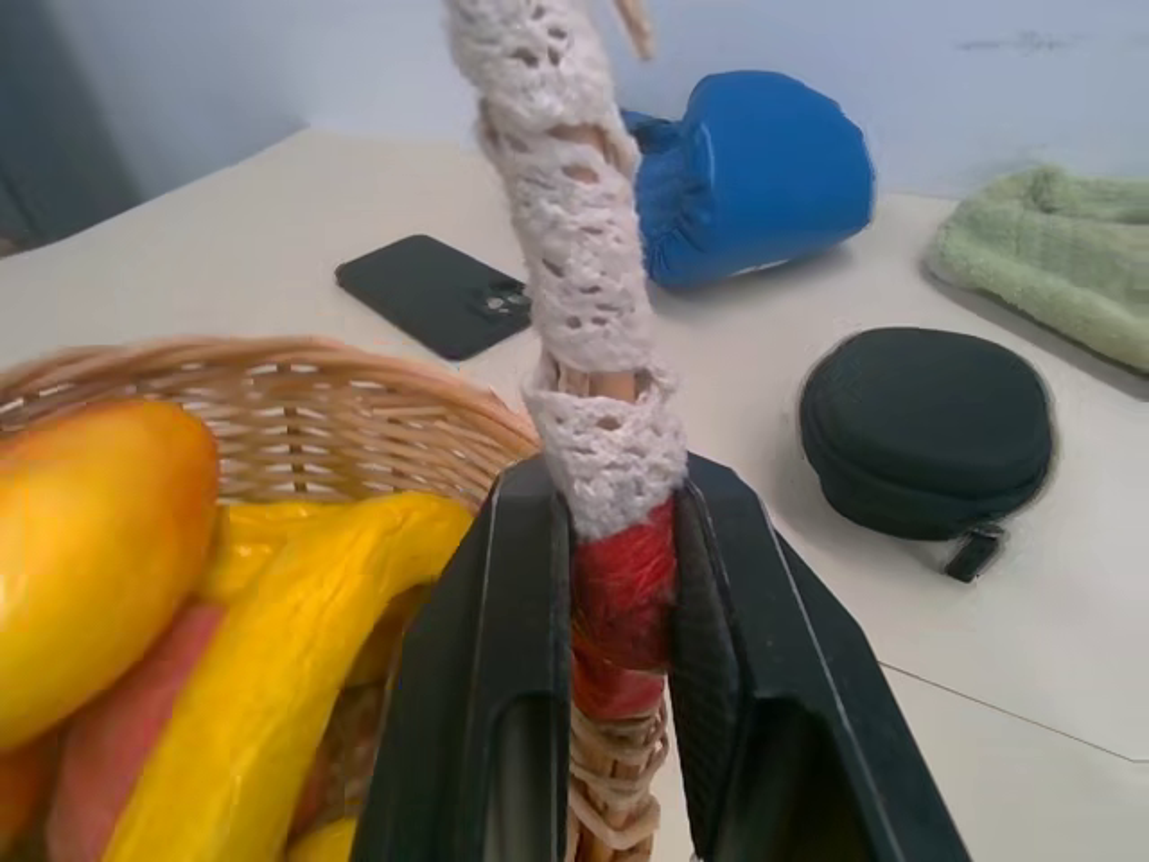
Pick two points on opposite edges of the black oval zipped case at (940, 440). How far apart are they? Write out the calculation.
Real size ≈ 8.5 cm
Endpoints: (814, 369), (1036, 495)
Apparent size = √((1036 − 814)² + (495 − 369)²) = 255 px
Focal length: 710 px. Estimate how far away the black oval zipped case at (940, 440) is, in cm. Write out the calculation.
Distance from the camera = focal length × real size / apparent size = 710 × 8.5 / 255 = 23.7 cm
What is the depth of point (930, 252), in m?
0.414
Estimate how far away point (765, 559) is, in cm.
6.7
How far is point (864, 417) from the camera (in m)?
0.247
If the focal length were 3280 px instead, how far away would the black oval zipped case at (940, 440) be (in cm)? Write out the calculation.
Distance from the camera = focal length × real size / apparent size = 3280 × 8.5 / 255 = 109.3 cm
